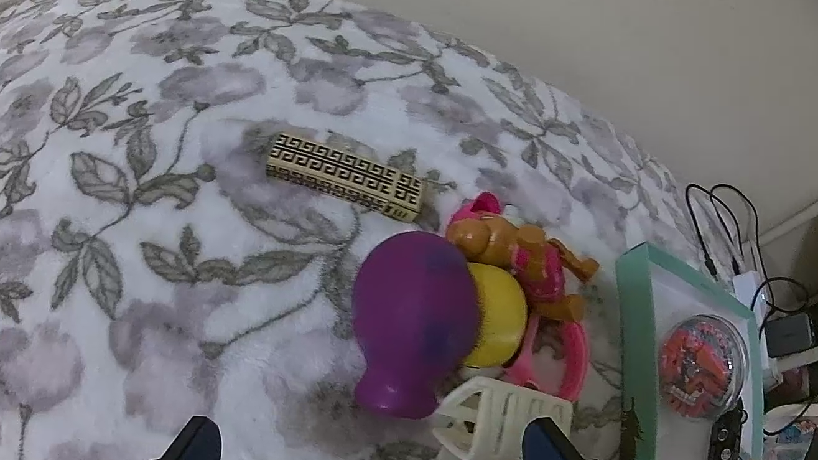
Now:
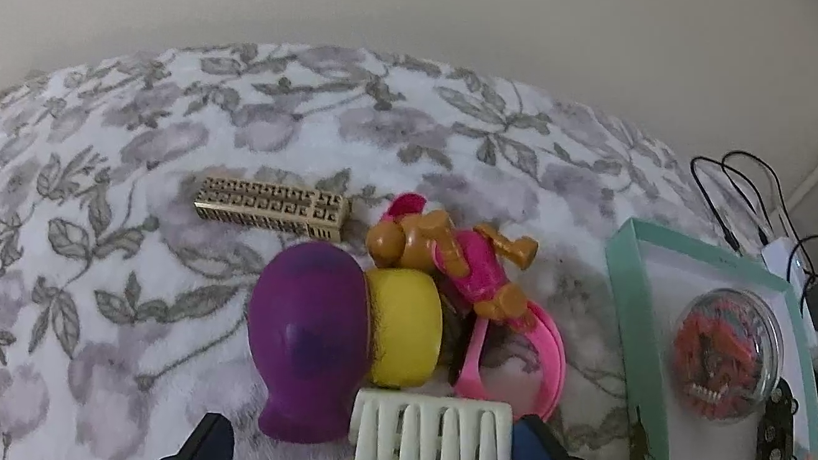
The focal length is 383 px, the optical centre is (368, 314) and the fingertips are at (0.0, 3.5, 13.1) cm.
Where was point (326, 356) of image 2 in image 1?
[443, 342]
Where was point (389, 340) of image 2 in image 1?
[488, 332]
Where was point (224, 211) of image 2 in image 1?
[299, 173]
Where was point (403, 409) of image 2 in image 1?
[482, 391]
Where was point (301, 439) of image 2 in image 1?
[400, 411]
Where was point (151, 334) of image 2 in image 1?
[217, 297]
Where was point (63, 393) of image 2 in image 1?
[103, 358]
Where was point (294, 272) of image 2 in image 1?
[411, 260]
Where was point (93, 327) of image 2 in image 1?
[140, 283]
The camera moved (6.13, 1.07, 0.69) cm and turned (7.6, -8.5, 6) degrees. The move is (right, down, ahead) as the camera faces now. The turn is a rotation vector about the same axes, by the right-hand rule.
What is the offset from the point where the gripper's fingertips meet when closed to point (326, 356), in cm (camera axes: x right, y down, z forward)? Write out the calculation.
Match in image 1: (443, 342)
Lens distortion: small
Corrected for the turn = (443, 342) rotated by (-7.6, 8.5, -6) degrees = (512, 385)
Shift in x = 512 - 326 = 186 px
Pixels from centre = 512 - 368 = 144 px
Depth = (focal length * move right - pixels from centre * move ahead) / shift = (383 * 6.13 - 144 * 0.69) / 186 = (2347.79 - 99.36) / 186 = 2248.43 / 186 = 12.1 cm
Right of the camera = (x - centre x) * depth / focal length = (326 - 368) * 12.1 / 383 = -1.3 cm
Down from the camera = (y - centre y) * depth / focal length = (356 - 314) * 12.1 / 383 = 1.3 cm
From the fingertips = (right, down, depth) - fingertips = (-1.3, 1.3, 12.1) - (0.0, 3.5, 13.1) = (-1.3, -2.2, -1.0) cm
Between the fingers? no
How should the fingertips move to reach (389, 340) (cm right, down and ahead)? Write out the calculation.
Match in image 1: (488, 332)
Lens distortion: small
Corrected for the turn = (488, 332) rotated by (-7.6, 8.5, -6) degrees = (560, 369)
Shift in x = 560 - 389 = 171 px
Pixels from centre = 560 - 368 = 192 px
Depth = (focal length * move right - pixels from centre * move ahead) / shift = (383 * 6.13 - 192 * 0.69) / 171 = (2347.79 - 132.48) / 171 = 2215.31 / 171 = 13.0 cm
Right of the camera = (x - centre x) * depth / focal length = (389 - 368) * 13.0 / 383 = 0.7 cm
Down from the camera = (y - centre y) * depth / focal length = (340 - 314) * 13.0 / 383 = 0.9 cm
From the fingertips = (right, down, depth) - fingertips = (0.7, 0.9, 13.0) - (0.0, 3.5, 13.1) = (0.7, -2.6, -0.1) cm
Between the fingers? no
